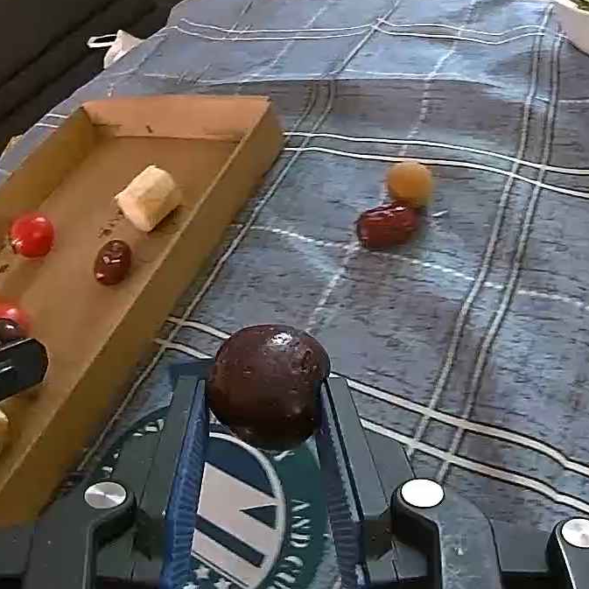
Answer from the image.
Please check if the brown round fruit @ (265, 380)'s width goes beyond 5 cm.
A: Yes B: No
B

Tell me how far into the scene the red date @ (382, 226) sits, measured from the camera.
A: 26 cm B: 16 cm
A

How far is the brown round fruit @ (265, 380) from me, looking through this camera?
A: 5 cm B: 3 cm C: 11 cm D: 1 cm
C

